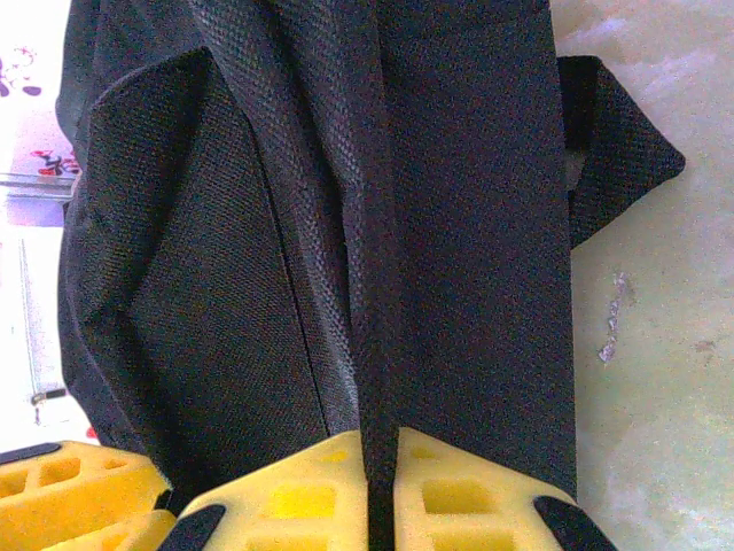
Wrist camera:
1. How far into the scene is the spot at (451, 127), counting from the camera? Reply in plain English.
The camera depth at the spot at (451, 127) is 11.4 cm.
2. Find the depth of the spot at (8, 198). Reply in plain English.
From where the picture was taken, the spot at (8, 198) is about 70.6 cm away.
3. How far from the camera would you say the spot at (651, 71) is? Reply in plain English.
The z-distance from the camera to the spot at (651, 71) is 12.2 cm.
